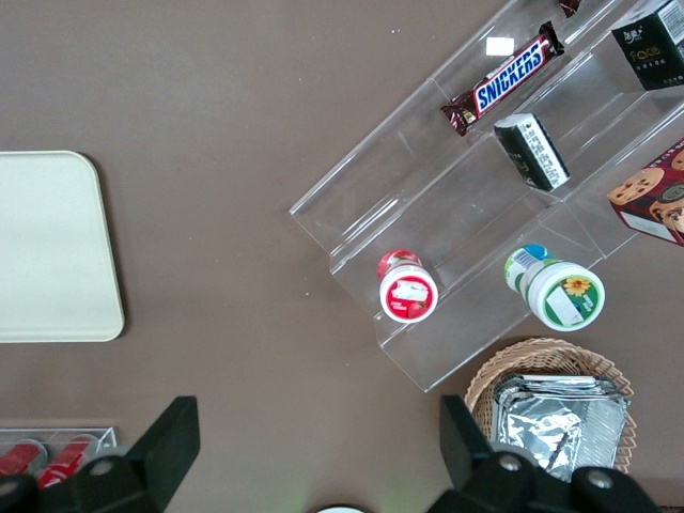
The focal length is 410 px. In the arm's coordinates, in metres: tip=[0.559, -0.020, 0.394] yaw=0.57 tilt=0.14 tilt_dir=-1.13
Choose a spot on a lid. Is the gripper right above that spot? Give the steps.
Lid: pixel (409, 293)
Where the gripper would land: (345, 216)
Gap right in the image ~ 0.065 m
Gap up in the image ~ -0.045 m
Image right, in the arm's axes = (cos(yaw), sin(yaw)) = (cos(0.57), sin(0.57)) = (0.842, 0.540)
Image up, in the arm's axes = (-sin(yaw), cos(yaw)) = (-0.540, 0.842)
Move = gap right * image right + gap up * image up = 0.065 * (0.842, 0.540) + (-0.045) * (-0.540, 0.842) = (0.079, -0.003) m
New position = tip + move = (0.559, -0.020) + (0.079, -0.003) = (0.638, -0.023) m
Length of the move = sqrt(0.079**2 + (-0.003)**2) = 0.079 m
Lined up (within 0.02 m)? 0.079 >= 0.02, so no
